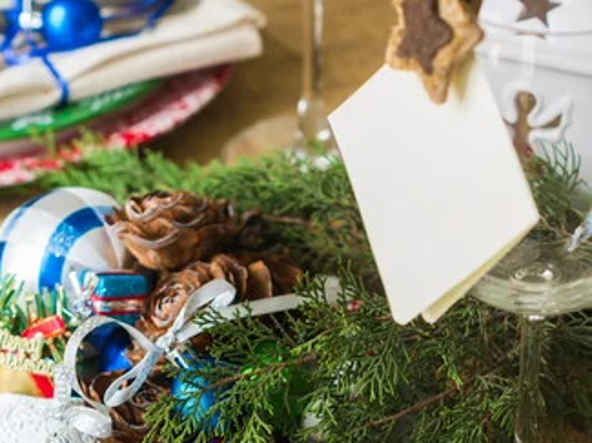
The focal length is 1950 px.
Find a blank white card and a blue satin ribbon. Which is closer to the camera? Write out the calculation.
Blank white card: pixel (432, 185), depth ≈ 66.4 cm
Blue satin ribbon: pixel (33, 35), depth ≈ 112.2 cm
Depths: 66.4 < 112.2
Answer: blank white card
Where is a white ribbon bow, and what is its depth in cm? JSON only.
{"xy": [82, 414], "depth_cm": 78.4}
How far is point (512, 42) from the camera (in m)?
0.658
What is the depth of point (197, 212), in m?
0.842
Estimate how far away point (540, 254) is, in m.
0.702
